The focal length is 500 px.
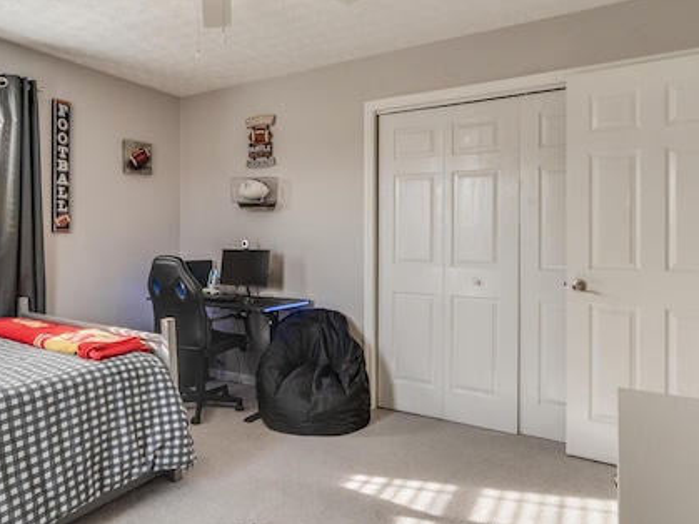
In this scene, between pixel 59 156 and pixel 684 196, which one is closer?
pixel 684 196

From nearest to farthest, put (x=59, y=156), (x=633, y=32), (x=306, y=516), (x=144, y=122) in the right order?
(x=306, y=516)
(x=633, y=32)
(x=59, y=156)
(x=144, y=122)

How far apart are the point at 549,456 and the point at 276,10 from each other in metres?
2.80

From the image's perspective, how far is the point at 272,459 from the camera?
2632 mm

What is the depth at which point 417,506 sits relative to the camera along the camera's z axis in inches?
88.2

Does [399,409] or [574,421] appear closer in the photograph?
[574,421]

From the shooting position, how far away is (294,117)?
3.65 meters

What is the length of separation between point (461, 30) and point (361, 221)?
4.35 feet

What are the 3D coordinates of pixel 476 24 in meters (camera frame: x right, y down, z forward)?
(0.72, -1.37, 2.89)

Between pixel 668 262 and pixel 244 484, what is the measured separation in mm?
2272

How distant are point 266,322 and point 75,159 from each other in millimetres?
1804

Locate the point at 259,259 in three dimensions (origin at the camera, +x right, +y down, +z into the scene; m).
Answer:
(-0.67, -0.02, 3.64)

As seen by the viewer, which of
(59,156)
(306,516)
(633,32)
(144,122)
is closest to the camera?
(306,516)

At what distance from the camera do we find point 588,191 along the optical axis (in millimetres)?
2636

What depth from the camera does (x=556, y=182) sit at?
2.89 metres

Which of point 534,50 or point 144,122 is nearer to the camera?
point 534,50

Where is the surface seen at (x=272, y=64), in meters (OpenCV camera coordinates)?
(-0.55, -1.40, 3.43)

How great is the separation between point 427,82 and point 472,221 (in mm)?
929

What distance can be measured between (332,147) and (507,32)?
1.30 metres

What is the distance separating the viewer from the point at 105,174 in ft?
11.7

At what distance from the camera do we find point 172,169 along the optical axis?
13.6 ft

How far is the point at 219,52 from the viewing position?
3189 millimetres

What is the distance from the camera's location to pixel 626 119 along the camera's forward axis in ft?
8.36
